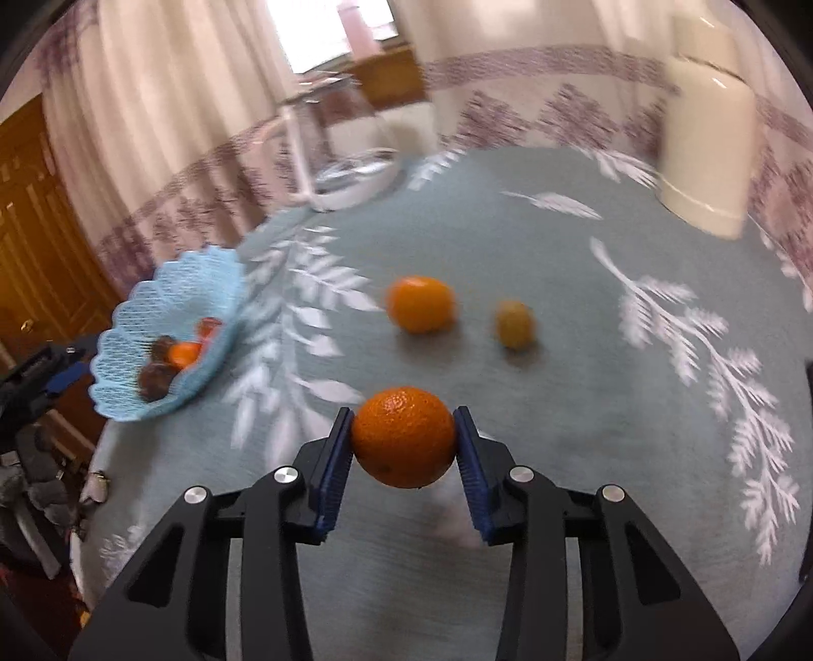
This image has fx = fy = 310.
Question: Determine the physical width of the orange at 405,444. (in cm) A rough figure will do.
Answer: around 4 centimetres

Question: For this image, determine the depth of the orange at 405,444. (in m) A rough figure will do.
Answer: around 0.10 metres

